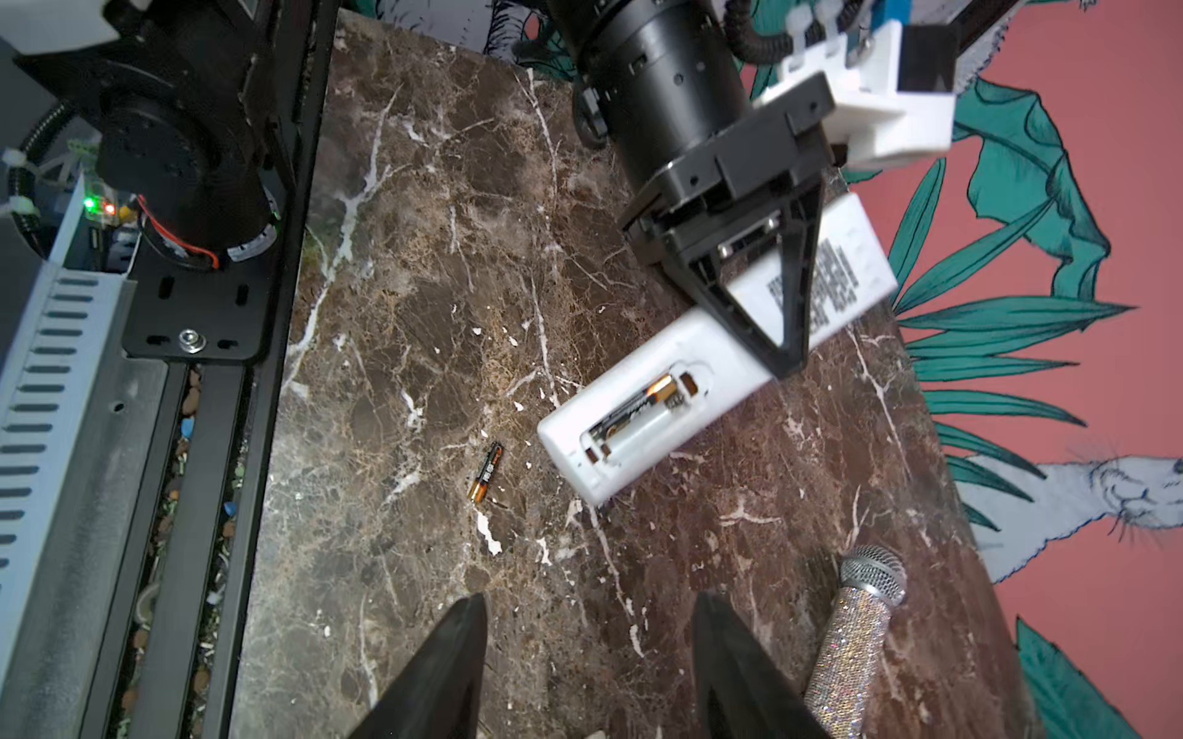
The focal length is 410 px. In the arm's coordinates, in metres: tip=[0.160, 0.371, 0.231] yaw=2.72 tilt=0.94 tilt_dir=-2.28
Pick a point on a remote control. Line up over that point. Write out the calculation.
Remote control: at (646, 396)
Spot straight below the gripper: (465, 594)
Error right in the image ~ 0.056 m
Error up in the image ~ 0.083 m
Image right, in the arm's axes = (cos(yaw), sin(yaw)) = (cos(2.72), sin(2.72)) = (-0.912, 0.409)
Image up, in the arm's axes = (-sin(yaw), cos(yaw)) = (-0.409, -0.912)
Move = error right * image right + error up * image up = 0.056 * (-0.912, 0.409) + 0.083 * (-0.409, -0.912) = (-0.085, -0.053) m
New position = tip + move = (0.160, 0.371) + (-0.085, -0.053) = (0.075, 0.318) m
Distance to move = sqrt((-0.085)**2 + (-0.053)**2) = 0.100 m
Lined up before the move (within 0.02 m)? 0.100 >= 0.02, so no
